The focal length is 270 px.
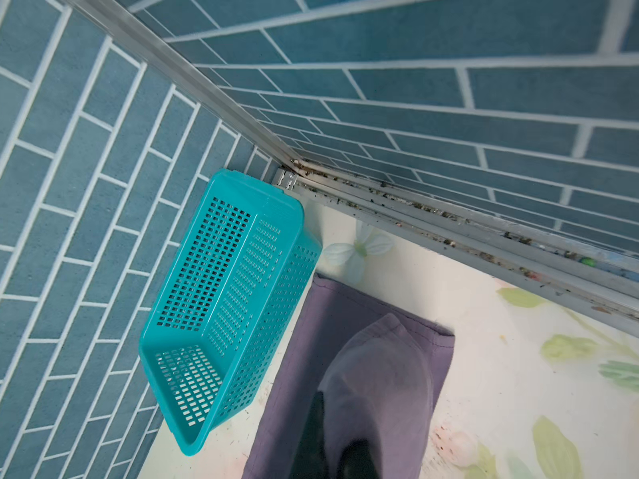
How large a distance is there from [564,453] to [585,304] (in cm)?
13.2

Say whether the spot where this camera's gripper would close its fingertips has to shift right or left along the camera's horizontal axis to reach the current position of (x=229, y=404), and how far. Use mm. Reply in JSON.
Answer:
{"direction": "left", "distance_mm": 132}

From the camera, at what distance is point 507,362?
0.881 feet

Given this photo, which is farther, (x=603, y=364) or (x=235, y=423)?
(x=235, y=423)

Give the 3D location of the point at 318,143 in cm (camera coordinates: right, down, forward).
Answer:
(0.0, -14.4, 43.9)

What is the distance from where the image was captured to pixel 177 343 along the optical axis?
0.535 meters

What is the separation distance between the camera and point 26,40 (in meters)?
0.302

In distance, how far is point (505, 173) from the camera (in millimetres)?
242

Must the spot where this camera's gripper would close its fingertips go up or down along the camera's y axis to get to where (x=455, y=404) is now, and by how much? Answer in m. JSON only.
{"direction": "down", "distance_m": 0.115}

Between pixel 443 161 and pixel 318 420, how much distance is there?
27.5 cm

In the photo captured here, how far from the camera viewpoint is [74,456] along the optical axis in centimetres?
51.6

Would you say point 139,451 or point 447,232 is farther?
point 139,451

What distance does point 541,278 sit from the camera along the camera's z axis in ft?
0.958

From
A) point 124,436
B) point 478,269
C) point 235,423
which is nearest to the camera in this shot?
point 478,269

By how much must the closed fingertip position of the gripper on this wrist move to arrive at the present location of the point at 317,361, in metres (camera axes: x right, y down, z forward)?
(-0.004, 0.118, 0.307)

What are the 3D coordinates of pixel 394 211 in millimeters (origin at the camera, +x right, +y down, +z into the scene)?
(118, -39, 418)

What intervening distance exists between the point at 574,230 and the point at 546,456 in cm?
21.0

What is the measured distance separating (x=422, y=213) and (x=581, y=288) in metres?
0.197

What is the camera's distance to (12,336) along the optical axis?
0.390 meters

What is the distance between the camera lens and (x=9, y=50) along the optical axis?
29.9cm

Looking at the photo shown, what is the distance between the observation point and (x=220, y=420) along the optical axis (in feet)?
1.272

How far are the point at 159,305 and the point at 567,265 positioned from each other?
2.025 ft

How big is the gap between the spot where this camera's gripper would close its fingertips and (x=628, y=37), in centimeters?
18.3

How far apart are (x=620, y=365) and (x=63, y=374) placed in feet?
2.384

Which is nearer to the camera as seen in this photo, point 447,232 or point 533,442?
point 533,442

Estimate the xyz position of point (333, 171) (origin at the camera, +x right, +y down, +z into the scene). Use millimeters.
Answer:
(29, -124, 537)

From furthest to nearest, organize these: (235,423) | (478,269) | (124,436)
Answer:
(124,436) > (235,423) > (478,269)
